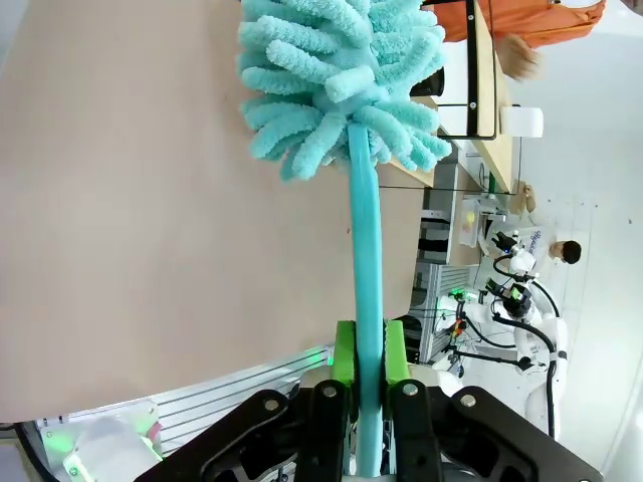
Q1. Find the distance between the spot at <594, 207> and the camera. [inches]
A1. 108.8 inches.

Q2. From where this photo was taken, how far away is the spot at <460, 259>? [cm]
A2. 217.8 centimeters.

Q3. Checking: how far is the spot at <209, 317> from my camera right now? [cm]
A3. 52.2 centimeters.

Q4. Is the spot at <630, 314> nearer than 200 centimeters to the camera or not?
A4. No.

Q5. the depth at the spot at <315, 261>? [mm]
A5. 735 millimeters.

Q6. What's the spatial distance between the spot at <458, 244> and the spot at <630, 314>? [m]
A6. 2.193 meters.

